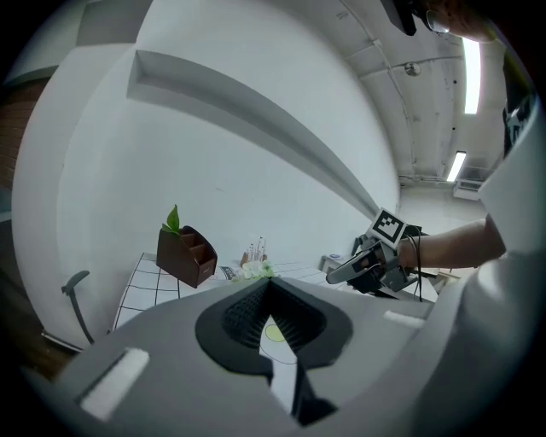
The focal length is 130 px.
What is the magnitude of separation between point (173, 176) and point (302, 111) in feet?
2.255

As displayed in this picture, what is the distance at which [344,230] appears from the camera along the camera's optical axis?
4.098 ft

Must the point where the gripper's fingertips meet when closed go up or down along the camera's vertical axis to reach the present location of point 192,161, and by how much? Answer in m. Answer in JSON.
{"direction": "up", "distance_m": 0.285}

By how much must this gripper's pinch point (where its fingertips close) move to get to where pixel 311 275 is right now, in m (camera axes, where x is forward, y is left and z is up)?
(0.472, -0.192, -0.238)

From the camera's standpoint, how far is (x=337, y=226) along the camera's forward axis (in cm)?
115.3

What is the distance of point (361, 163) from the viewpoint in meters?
0.994

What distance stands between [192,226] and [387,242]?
653 millimetres

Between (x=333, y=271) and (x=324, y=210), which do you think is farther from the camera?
(x=324, y=210)

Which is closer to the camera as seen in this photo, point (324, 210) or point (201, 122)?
point (201, 122)

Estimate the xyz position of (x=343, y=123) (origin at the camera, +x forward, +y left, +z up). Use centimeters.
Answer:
(77.3, -54.7, 70.2)

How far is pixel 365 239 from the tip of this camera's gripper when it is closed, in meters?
0.239

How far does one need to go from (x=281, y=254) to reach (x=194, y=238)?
57.6 centimetres

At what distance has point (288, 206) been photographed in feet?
2.588

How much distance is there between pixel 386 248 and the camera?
18.3 cm

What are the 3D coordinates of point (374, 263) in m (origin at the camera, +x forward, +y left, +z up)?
(0.201, -0.198, -0.091)

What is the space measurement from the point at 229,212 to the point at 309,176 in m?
0.581

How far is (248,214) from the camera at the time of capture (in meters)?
0.658

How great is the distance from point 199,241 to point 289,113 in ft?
2.177

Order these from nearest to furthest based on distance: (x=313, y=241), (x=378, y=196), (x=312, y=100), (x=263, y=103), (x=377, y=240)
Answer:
(x=377, y=240) < (x=263, y=103) < (x=312, y=100) < (x=313, y=241) < (x=378, y=196)

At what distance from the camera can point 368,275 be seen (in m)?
0.225

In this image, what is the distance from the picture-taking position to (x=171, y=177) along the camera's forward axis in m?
0.442

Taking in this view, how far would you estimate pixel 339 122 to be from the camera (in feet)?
2.420

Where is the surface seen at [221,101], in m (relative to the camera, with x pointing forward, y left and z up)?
(0.473, 0.238, 0.547)

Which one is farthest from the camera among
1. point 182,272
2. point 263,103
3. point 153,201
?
point 263,103

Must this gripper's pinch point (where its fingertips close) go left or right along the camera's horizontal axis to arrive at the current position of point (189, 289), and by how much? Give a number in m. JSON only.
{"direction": "left", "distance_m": 0.210}

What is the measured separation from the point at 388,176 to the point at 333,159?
1.977 m

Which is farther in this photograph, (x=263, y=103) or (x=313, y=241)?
(x=313, y=241)
